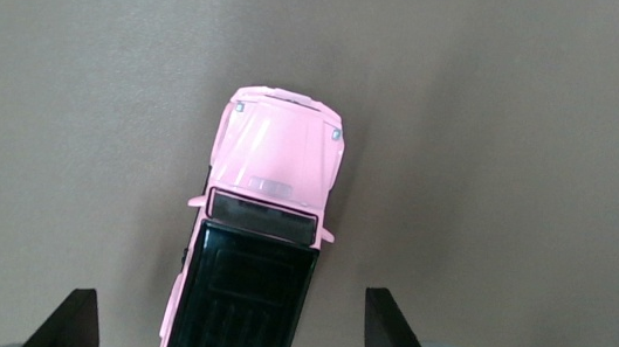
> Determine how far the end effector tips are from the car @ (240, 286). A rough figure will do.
1 cm
